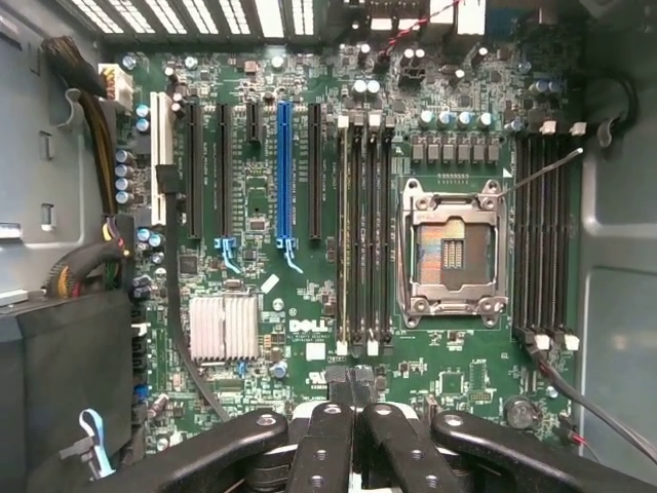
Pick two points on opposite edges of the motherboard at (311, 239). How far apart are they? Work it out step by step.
Physical span: about 30.4 cm
Endpoints: (138, 245), (577, 232)
Apparent span = sqrt((577 - 138)^2 + (245 - 232)^2) = 439 px
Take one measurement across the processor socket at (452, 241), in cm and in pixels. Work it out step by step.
Physical span: about 8.4 cm
Endpoints: (452, 193), (452, 314)
Apparent span = 314 - 193 = 121 px
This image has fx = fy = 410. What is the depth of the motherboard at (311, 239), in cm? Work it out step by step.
Distance = focal length * physical span / apparent span = 410 * 30.4 / 439 = 28.4 cm
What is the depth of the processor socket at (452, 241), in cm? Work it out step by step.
Distance = focal length * physical span / apparent span = 410 * 8.4 / 121 = 28.5 cm
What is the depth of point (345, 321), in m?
0.278
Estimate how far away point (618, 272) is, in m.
0.252
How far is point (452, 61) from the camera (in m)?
0.279
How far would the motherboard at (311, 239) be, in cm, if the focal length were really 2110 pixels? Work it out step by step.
Distance = focal length * physical span / apparent span = 2110 * 30.4 / 439 = 146.1 cm
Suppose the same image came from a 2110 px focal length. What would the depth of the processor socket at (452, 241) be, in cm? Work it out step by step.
Distance = focal length * physical span / apparent span = 2110 * 8.4 / 121 = 146.5 cm
